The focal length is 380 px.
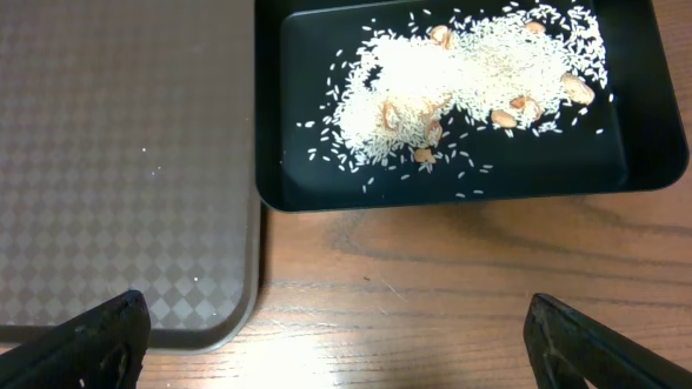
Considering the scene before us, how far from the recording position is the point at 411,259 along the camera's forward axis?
280mm

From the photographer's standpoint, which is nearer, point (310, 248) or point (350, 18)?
point (310, 248)

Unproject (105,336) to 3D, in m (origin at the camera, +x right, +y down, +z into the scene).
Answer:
(-0.050, 0.030, 0.077)

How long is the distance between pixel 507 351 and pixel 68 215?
350 millimetres

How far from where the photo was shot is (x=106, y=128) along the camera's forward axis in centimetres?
31.2

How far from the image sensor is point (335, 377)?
0.270m

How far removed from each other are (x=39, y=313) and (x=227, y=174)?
0.600 ft

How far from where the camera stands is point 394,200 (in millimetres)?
284

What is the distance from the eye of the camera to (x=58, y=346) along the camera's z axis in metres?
0.065

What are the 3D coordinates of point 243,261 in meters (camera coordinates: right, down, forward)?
(-0.077, 0.050, 0.284)

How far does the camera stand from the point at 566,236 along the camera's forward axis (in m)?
0.274

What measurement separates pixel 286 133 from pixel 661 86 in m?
0.257

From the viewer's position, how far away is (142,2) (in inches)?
13.01

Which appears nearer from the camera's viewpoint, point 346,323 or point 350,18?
point 346,323

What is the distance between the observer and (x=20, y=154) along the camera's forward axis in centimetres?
31.4

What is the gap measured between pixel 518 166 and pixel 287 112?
17.9cm

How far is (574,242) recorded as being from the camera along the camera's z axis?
27.3 centimetres

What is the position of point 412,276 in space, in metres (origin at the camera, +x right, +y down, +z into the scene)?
(0.048, 0.059, 0.278)

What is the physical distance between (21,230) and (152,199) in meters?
0.115

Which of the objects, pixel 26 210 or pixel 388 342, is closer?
pixel 388 342

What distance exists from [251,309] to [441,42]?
25.0cm
